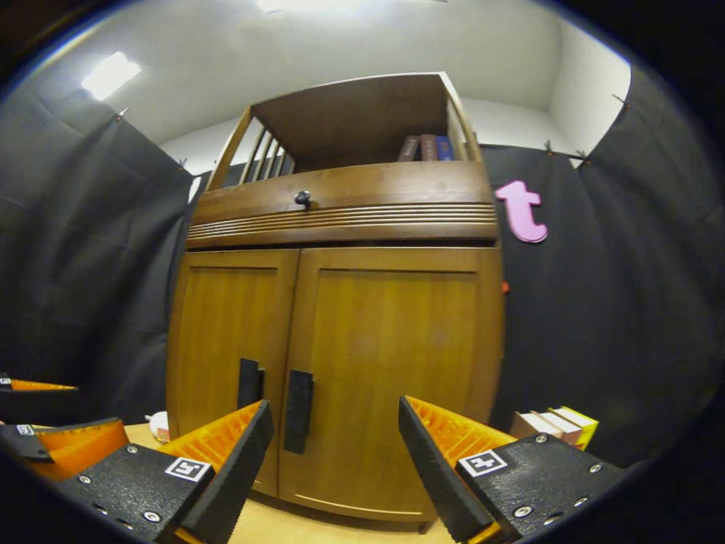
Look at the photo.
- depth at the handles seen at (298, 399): 304 mm.
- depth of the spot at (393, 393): 316 mm.
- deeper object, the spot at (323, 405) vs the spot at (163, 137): The spot at (163, 137).
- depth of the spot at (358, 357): 341 mm.
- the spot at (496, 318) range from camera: 308 mm.
